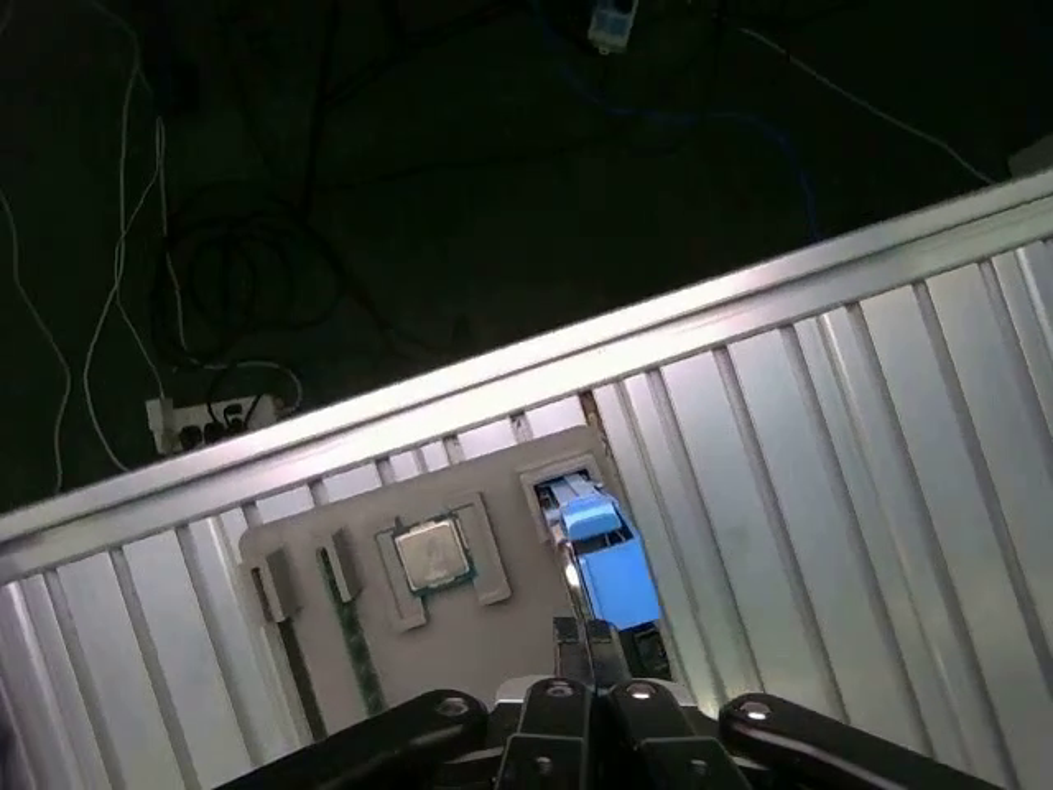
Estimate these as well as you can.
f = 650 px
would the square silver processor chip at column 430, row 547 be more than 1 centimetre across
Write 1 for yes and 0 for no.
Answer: 1
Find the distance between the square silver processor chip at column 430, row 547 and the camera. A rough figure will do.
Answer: Roughly 34 centimetres from the viewpoint.
